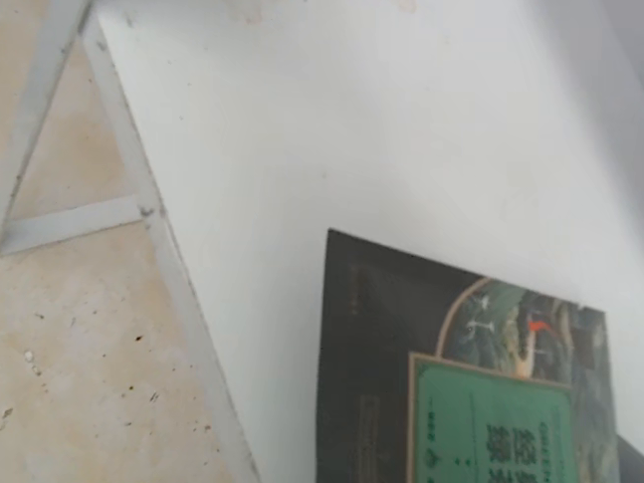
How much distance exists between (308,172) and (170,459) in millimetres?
169

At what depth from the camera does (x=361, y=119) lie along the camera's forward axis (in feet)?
0.544

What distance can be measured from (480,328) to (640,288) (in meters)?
0.084

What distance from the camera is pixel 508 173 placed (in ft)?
0.613

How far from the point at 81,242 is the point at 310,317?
0.176 m

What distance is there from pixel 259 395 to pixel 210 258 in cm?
2.7

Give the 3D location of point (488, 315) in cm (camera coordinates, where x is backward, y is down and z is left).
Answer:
(-14.5, 1.4, -3.6)

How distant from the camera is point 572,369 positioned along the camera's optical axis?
0.152 metres

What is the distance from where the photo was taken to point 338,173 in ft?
0.514

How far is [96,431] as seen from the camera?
0.881ft

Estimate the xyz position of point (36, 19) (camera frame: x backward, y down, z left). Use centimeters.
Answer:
(-30.6, -9.7, 13.2)

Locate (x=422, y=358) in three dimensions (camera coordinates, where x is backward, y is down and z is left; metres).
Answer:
(-0.133, 0.021, -0.020)

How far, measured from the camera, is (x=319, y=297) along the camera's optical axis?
0.473 feet

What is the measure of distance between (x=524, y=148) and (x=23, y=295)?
0.651ft

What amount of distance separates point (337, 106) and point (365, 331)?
0.058 m

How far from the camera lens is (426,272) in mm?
140

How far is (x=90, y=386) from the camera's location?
0.893 feet

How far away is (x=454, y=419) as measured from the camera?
132 millimetres
